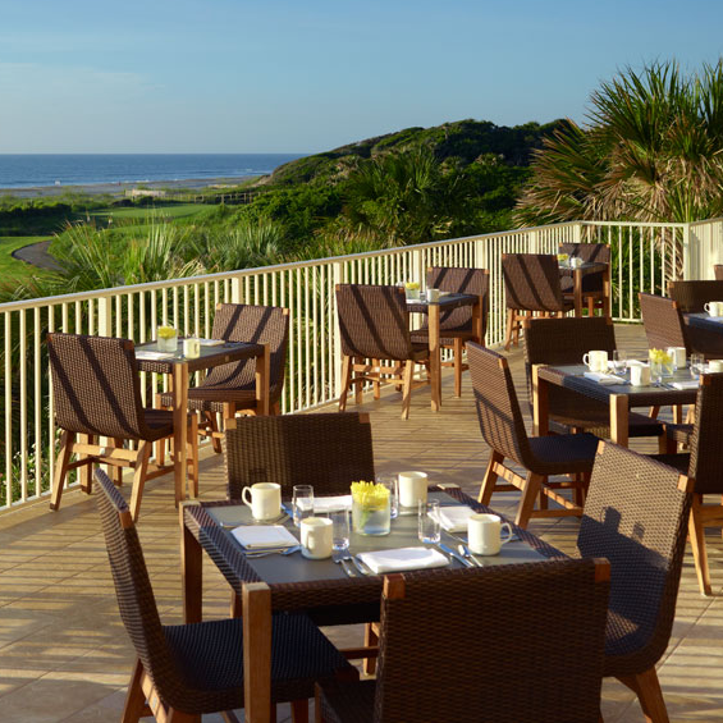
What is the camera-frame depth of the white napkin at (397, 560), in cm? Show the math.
Edges: (361, 564), (444, 554)
Real size parallel to the image plane ~ 20.8 cm
Size in the image = sqrt((444 - 361)**2 + (564 - 554)**2) = 84 px
Focal length ~ 1210 px
Distance = focal length * real size / size in the image = 1210 * 20.8 / 84 = 299.6 cm
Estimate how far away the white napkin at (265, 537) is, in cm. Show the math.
Edges: (235, 539), (295, 537)
Real size parallel to the image plane ~ 15.9 cm
Size in the image = sqrt((295 - 235)**2 + (539 - 537)**2) = 60 px
Distance = focal length * real size / size in the image = 1210 * 15.9 / 60 = 320.6 cm
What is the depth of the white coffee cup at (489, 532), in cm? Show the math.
Edges: (486, 513), (486, 556)
Real size parallel to the image plane ~ 10.8 cm
Size in the image = 556 - 513 = 43 px
Distance = focal length * real size / size in the image = 1210 * 10.8 / 43 = 303.9 cm
